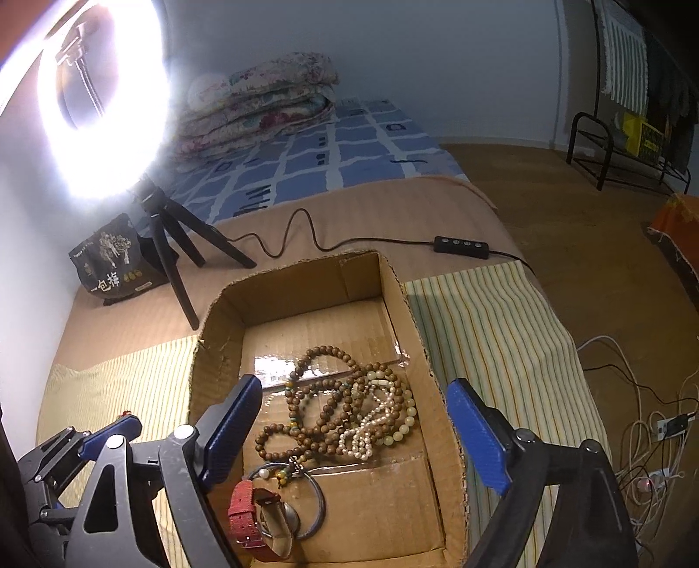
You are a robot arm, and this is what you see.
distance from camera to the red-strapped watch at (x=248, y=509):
12 centimetres
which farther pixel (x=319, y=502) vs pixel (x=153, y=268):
Pixel (x=153, y=268)
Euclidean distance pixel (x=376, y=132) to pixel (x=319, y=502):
87 centimetres
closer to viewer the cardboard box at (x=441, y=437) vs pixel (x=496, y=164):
The cardboard box at (x=441, y=437)
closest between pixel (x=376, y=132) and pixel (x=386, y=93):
Pixel (x=376, y=132)
